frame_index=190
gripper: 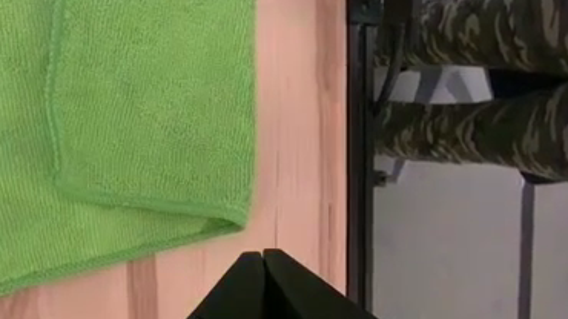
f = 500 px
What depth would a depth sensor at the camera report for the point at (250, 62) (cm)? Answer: 28.1 cm.
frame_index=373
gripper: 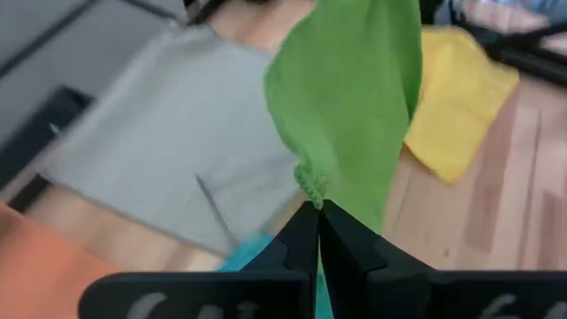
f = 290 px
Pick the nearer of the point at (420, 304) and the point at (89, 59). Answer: The point at (420, 304).
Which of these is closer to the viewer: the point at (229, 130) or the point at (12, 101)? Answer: The point at (229, 130).
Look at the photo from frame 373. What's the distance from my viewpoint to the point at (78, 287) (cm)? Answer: 35.1 cm.
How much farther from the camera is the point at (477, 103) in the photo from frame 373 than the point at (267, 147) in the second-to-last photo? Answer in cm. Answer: 21.0 cm.
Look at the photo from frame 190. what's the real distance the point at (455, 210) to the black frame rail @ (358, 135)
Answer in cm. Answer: 139.9 cm.
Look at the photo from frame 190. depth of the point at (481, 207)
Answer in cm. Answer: 169.5 cm.
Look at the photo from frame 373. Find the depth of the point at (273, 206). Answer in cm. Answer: 40.3 cm.
